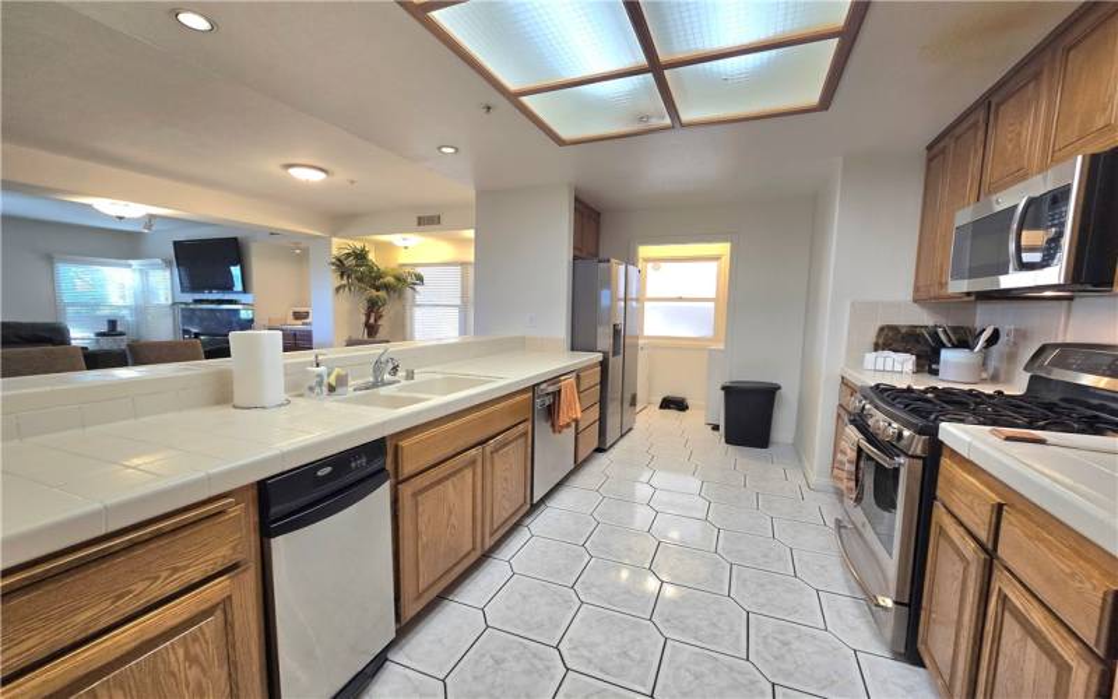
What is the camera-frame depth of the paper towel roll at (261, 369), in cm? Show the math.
Opposite edges: (257, 330), (257, 408)
True span across the view ~ 28.0 cm
Span in the image = 408 - 330 = 78 px
Focal length ~ 420 px
Depth = focal length * true span / span in the image = 420 * 28.0 / 78 = 150.8 cm
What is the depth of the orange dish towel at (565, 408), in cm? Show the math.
Opposite edges: (569, 377), (563, 430)
True span across the view ~ 34.0 cm
Span in the image = sqrt((569 - 563)**2 + (430 - 377)**2) = 53 px
Depth = focal length * true span / span in the image = 420 * 34.0 / 53 = 269.4 cm
